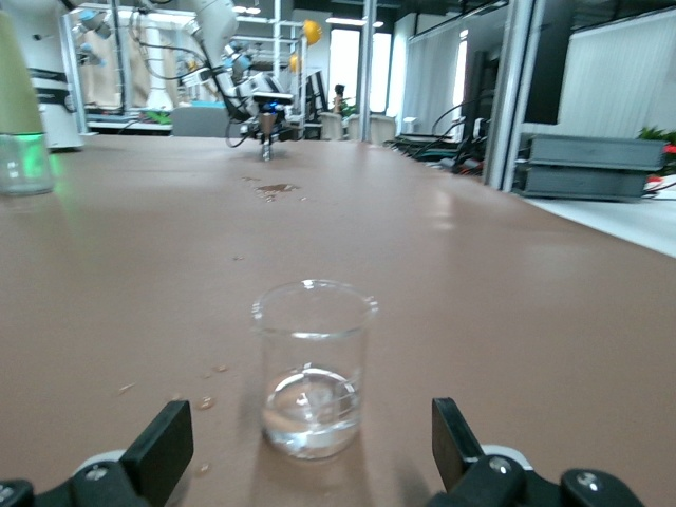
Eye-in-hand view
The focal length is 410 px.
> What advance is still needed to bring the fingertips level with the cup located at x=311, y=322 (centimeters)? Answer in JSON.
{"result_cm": 11.7}
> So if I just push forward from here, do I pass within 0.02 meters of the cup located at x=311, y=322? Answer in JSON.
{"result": true}
